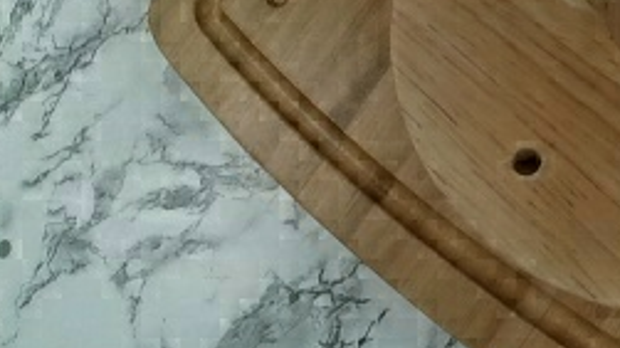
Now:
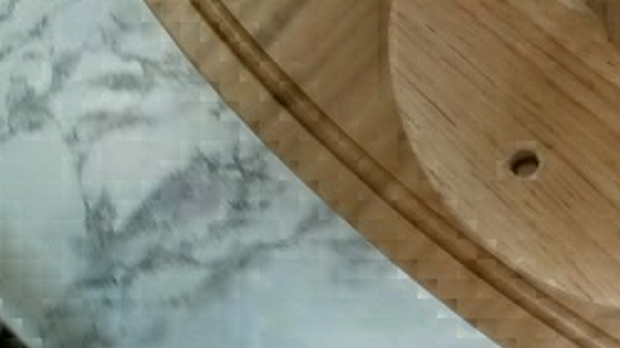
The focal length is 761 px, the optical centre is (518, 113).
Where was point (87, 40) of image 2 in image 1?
[133, 150]
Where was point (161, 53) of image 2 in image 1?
[221, 154]
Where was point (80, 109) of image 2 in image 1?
[129, 238]
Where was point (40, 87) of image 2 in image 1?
[82, 216]
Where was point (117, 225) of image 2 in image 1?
out of view
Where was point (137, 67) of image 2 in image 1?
[192, 177]
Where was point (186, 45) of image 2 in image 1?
[245, 136]
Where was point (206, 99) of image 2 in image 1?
[280, 207]
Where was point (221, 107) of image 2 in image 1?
[296, 212]
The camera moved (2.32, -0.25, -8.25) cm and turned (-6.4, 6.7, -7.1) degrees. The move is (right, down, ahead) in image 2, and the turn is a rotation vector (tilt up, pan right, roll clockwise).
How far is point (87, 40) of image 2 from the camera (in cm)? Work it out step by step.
Match in image 1: (133, 150)
Lens distortion: small
Corrected for the turn = (133, 150) rotated by (6.4, -6.7, 7.1) degrees = (15, 7)
Disparity in x = 15 − 87 = -72 px
Pixels from centre = 15 − 518 = -503 px
Depth = (focal length × move right − pixels from centre × move ahead) / disparity = (761 × 2.32 − (-503) × (-8.25)) / (-72) = (1765.52 − 4149.75) / (-72) = -2384.23 / (-72) = 33.1 cm
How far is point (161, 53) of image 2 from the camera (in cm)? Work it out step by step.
Match in image 1: (221, 154)
Lens distortion: small
Corrected for the turn = (221, 154) rotated by (6.4, -6.7, 7.1) degrees = (114, 24)
Disparity in x = 114 − 161 = -47 px
Pixels from centre = 114 − 518 = -404 px
Depth = (focal length × move right − pixels from centre × move ahead) / disparity = (761 × 2.32 − (-404) × (-8.25)) / (-47) = (1765.52 − 3333) / (-47) = -1567.48 / (-47) = 33.4 cm
